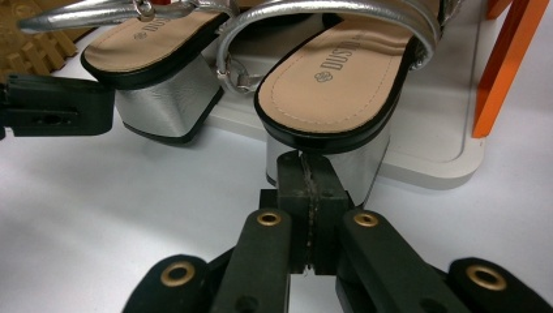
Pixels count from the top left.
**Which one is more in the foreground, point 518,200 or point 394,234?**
point 394,234

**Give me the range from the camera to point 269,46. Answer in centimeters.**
22.0

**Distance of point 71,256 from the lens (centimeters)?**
15.2

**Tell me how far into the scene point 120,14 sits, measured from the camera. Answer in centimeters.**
11.8

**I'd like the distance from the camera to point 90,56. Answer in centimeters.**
14.0

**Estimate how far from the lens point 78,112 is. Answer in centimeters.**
13.1

